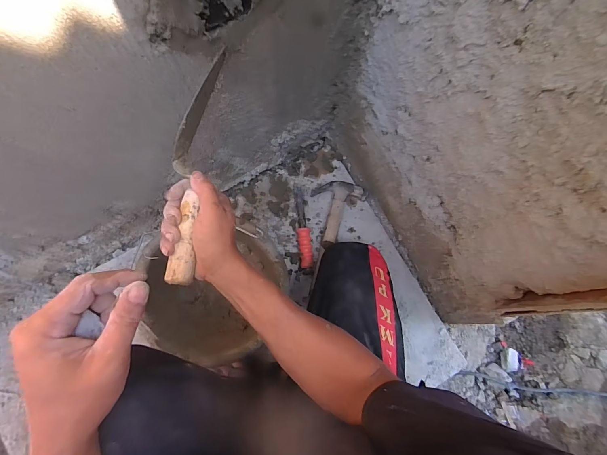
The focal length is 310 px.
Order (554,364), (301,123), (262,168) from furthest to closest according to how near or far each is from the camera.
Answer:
(554,364) → (262,168) → (301,123)

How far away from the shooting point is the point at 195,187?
14.64 inches

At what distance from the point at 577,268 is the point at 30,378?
537 millimetres

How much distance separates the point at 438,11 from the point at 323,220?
0.45 m

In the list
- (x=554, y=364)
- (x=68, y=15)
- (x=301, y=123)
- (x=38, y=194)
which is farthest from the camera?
(x=554, y=364)

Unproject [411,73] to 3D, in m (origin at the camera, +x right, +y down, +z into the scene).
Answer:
(0.157, -0.223, 0.456)

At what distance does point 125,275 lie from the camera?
0.27 metres

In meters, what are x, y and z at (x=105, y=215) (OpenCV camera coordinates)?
(-0.375, -0.023, 0.595)

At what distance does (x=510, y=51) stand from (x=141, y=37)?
0.39 metres

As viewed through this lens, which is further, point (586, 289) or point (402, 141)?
point (402, 141)

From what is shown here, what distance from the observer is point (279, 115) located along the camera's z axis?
61.0 cm

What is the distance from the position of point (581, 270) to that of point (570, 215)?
3.02 inches

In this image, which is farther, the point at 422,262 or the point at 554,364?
the point at 554,364

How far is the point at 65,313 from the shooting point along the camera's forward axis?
0.769 ft

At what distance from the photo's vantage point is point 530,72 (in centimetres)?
30.8

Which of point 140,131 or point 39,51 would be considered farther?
point 140,131

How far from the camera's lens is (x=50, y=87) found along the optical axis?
342 millimetres

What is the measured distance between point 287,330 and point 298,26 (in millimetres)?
421

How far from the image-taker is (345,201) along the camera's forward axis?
0.74 m

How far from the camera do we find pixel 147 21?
342 mm

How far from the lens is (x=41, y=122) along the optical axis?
372 millimetres

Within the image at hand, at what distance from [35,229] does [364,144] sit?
0.63 metres

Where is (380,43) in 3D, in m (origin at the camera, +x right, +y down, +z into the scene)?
(0.119, -0.284, 0.484)
